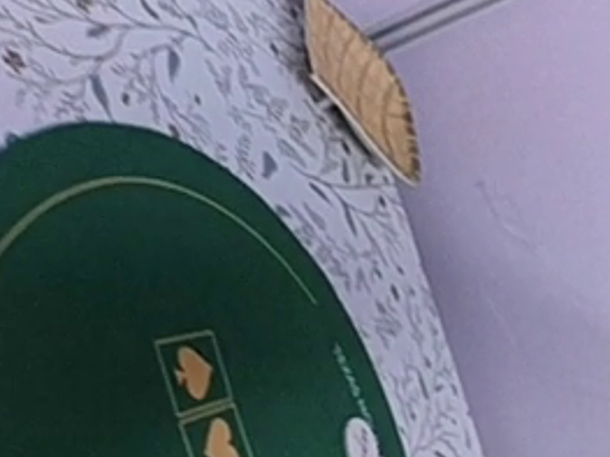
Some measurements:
Input: Checking: how far is the spot at pixel (221, 103) from my camera right now?
Output: Along the camera's viewing axis, the spot at pixel (221, 103) is 0.581m out.
Input: whats closer to the camera the spot at pixel (66, 205) or the spot at pixel (453, 230)
Output: Comparing the spot at pixel (66, 205) and the spot at pixel (453, 230), the smaller distance from the camera belongs to the spot at pixel (66, 205).
Input: Camera distance of the spot at pixel (393, 112)?
Output: The spot at pixel (393, 112) has a depth from the camera of 0.867m.
Input: From where the camera stands, is the spot at pixel (344, 298) or the spot at pixel (420, 110) closer?
Output: Out of the spot at pixel (344, 298) and the spot at pixel (420, 110), closest to the camera is the spot at pixel (344, 298).
Input: In this picture, how far from the camera is the spot at pixel (576, 346)?
Output: The range from the camera to the spot at pixel (576, 346) is 0.821m.
